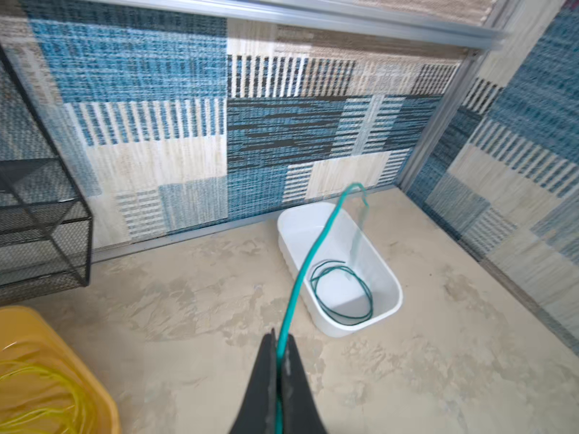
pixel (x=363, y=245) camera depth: 0.497 meters
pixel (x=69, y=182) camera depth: 0.329 meters
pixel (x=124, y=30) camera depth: 0.281 meters
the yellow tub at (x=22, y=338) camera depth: 0.323 meters
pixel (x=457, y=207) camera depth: 0.678 meters
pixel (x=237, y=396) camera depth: 0.340 meters
